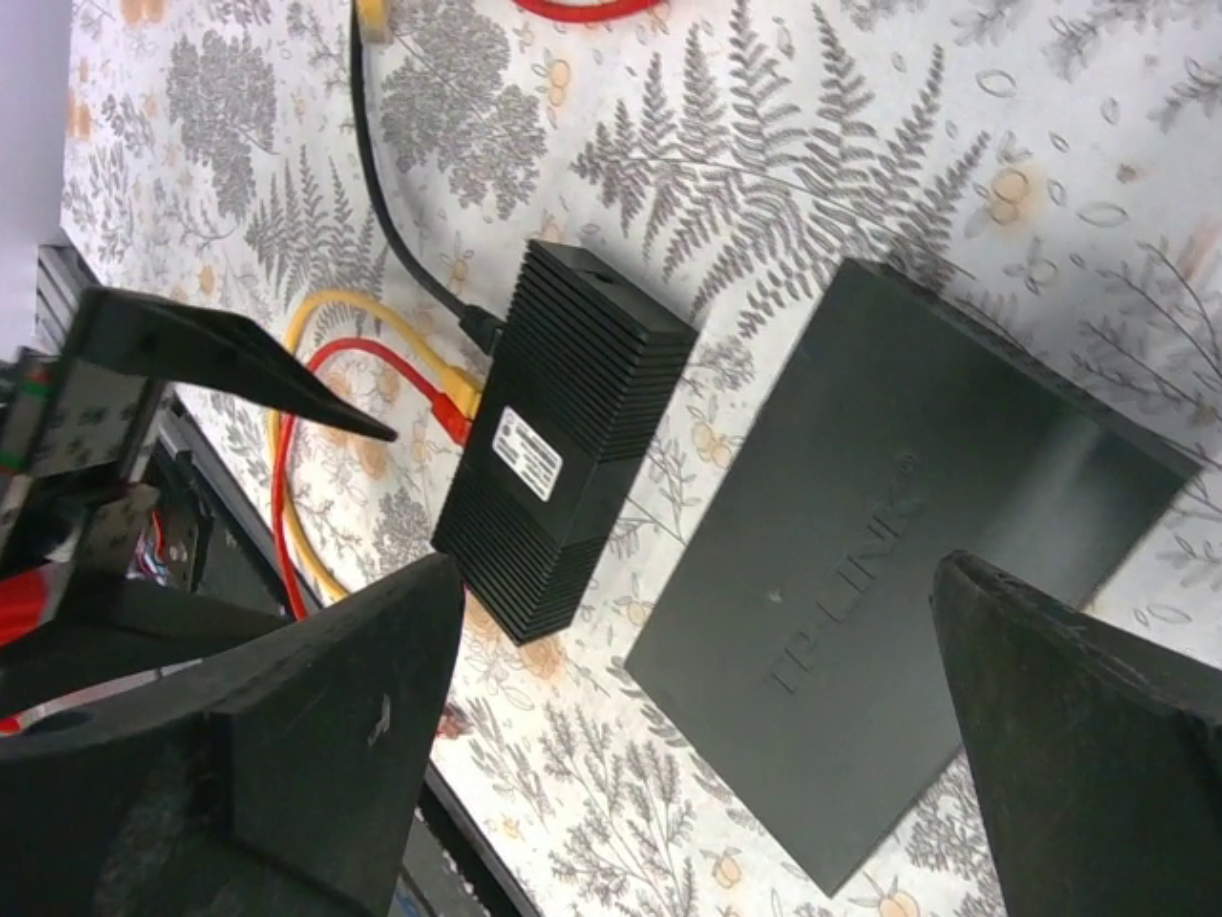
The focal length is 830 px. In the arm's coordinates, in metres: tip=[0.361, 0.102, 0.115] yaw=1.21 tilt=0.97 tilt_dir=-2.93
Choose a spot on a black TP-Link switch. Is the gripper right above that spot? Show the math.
Black TP-Link switch: pixel (594, 344)
Where the gripper would land: (903, 507)
Offset right in the picture ≈ -0.111 m
Offset up in the picture ≈ 0.046 m
Picture right, in the arm's axes = (cos(yaw), sin(yaw)) = (cos(1.21), sin(1.21)) = (0.353, 0.936)
Picture up, in the arm's axes = (-sin(yaw), cos(yaw)) = (-0.936, 0.353)
Move = offset right * picture right + offset up * picture up = -0.111 * (0.353, 0.936) + 0.046 * (-0.936, 0.353) = (-0.082, -0.088) m
New position = tip + move = (0.361, 0.102) + (-0.082, -0.088) = (0.279, 0.014) m
Length of the move = sqrt((-0.082)^2 + (-0.088)^2) = 0.120 m
Lined up (within 0.02 m)? 0.120 >= 0.02, so no
